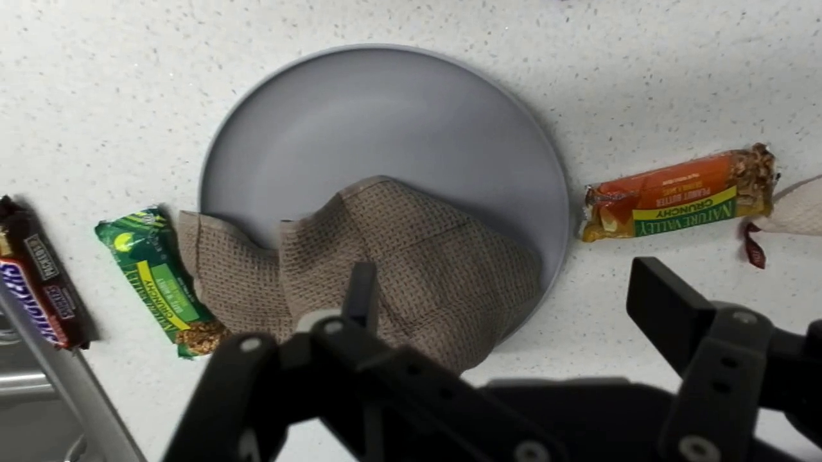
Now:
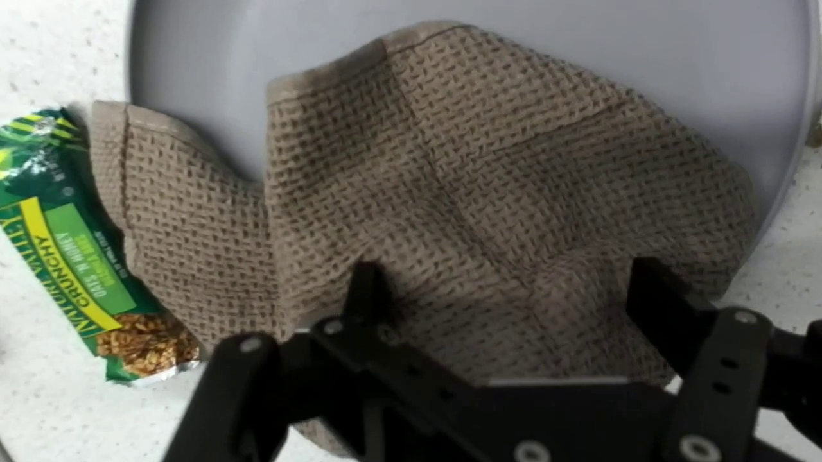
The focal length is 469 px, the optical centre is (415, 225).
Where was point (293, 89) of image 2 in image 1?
[293, 229]
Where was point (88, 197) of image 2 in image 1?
[174, 259]
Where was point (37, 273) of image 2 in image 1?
[143, 299]
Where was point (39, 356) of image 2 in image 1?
[132, 340]
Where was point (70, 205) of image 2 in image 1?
[165, 264]
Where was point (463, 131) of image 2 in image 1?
[385, 238]
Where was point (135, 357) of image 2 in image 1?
[195, 343]
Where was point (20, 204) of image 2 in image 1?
[137, 264]
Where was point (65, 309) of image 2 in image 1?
[158, 318]
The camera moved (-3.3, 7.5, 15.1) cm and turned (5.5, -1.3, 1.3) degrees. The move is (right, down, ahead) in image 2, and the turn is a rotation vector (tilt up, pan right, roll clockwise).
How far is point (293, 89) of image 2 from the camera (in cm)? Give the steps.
Match in image 1: (293, 229)
Lens distortion: small
With the camera's turn undone = (293, 229) rotated by (-5.5, 1.3, -1.3) degrees = (304, 277)
Parallax in y = 277 - 89 = 188 px
Pixels from centre = 277 - 225 = 52 px
Depth = (focal length * move down - pixels from centre * move ahead) / parallax = (469 * 7.5 - 52 * 15.1) / 188 = (3517.5 - 785.2) / 188 = 2732.3 / 188 = 14.5 cm
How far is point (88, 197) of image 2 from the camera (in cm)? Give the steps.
Match in image 1: (174, 259)
Lens distortion: small
With the camera's turn undone = (174, 259) rotated by (-5.5, 1.3, -1.3) degrees = (186, 309)
Parallax in y = 309 - 197 = 112 px
Pixels from centre = 309 - 225 = 84 px
Depth = (focal length * move down - pixels from centre * move ahead) / parallax = (469 * 7.5 - 84 * 15.1) / 112 = (3517.5 - 1268.4) / 112 = 2249.1 / 112 = 20.1 cm
